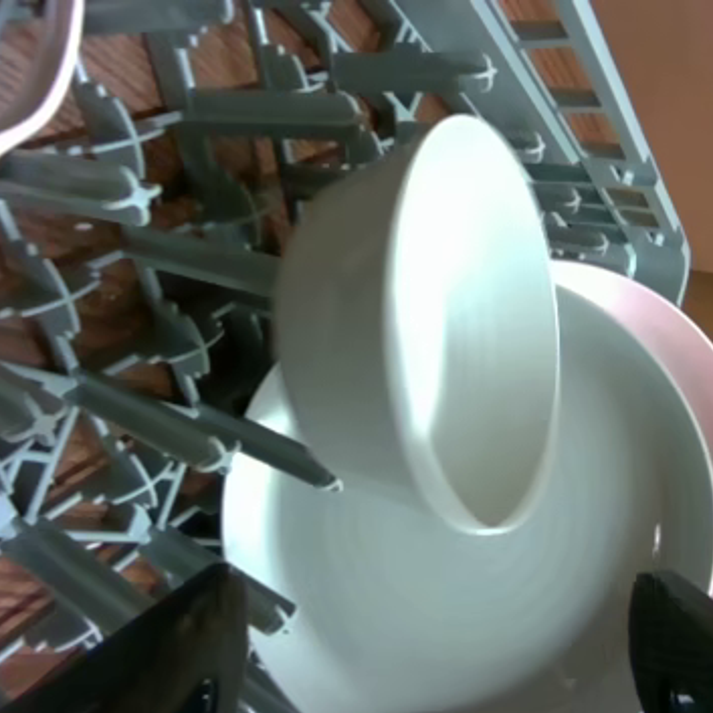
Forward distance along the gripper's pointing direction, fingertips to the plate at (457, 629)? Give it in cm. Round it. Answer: 11 centimetres.
